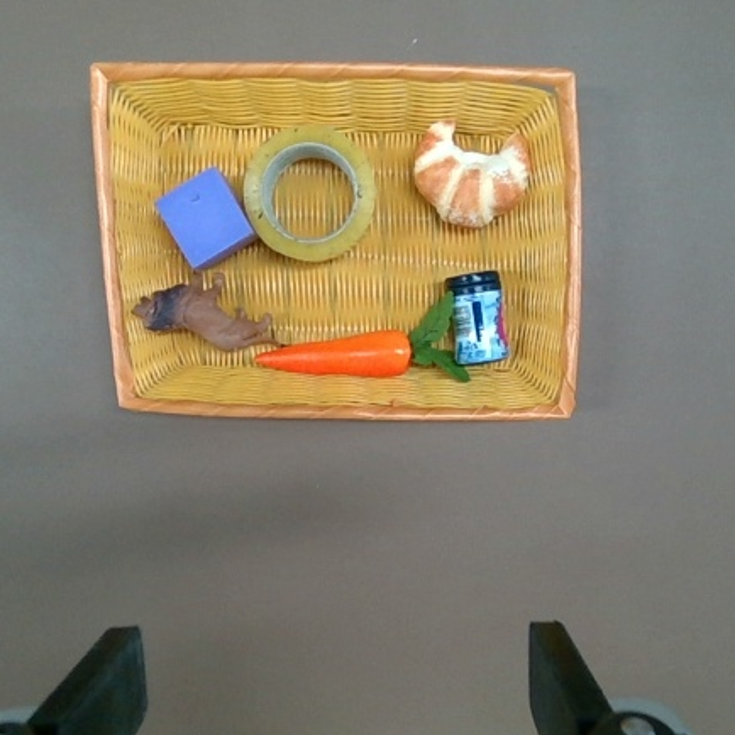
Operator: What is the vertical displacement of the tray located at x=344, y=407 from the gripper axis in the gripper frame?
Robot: Up: 0.1 inches.
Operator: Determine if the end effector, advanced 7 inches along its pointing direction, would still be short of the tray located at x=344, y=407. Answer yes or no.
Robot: Yes.
